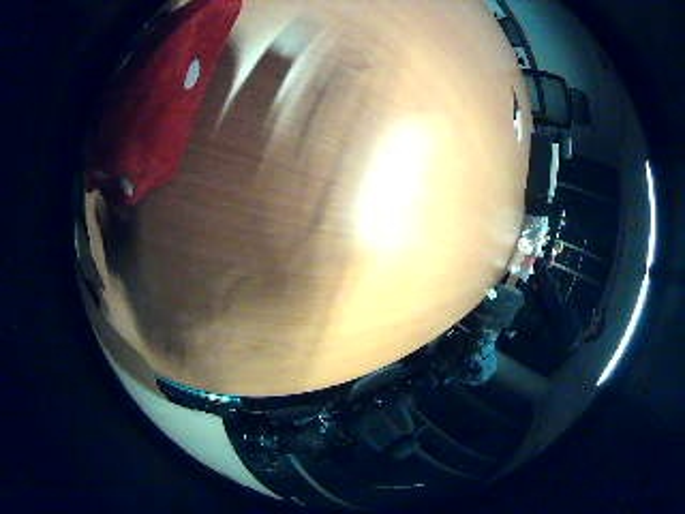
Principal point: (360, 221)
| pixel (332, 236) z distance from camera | 4.0 inches. |
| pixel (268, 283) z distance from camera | 3.5 inches. |
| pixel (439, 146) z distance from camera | 5.2 inches. |
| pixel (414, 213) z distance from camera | 5.4 inches. |
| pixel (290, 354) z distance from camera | 4.4 inches. |
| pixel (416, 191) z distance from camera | 5.2 inches. |
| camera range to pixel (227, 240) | 2.7 inches. |
